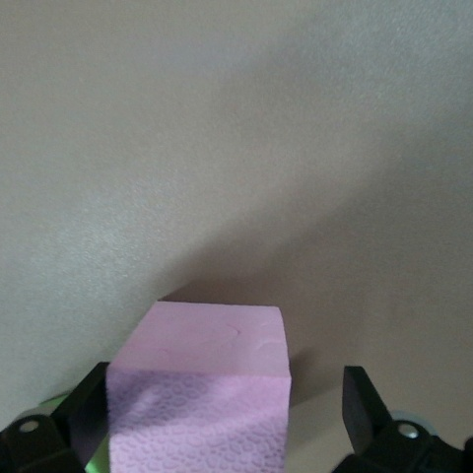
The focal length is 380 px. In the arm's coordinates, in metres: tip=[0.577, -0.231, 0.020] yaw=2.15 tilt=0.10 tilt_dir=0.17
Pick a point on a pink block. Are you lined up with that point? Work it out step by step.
Pink block: at (198, 381)
Where the gripper would land: (231, 385)
Gap right in the picture ≈ -0.006 m
Gap up in the picture ≈ 0.023 m
Picture right, in the arm's axes = (cos(yaw), sin(yaw)) = (cos(2.15), sin(2.15)) = (-0.547, 0.837)
Picture up, in the arm's axes = (-sin(yaw), cos(yaw)) = (-0.837, -0.547)
Move = gap right × picture right + gap up × picture up = -0.006 × (-0.547, 0.837) + 0.023 × (-0.837, -0.547) = (-0.016, -0.018) m
Goal = tip + move = (0.577, -0.231) + (-0.016, -0.018) = (0.561, -0.249) m
Distance to move = √((-0.016)² + (-0.018)²) = 0.024 m
Lined up (within 0.02 m)? 0.024 ≥ 0.02, so no
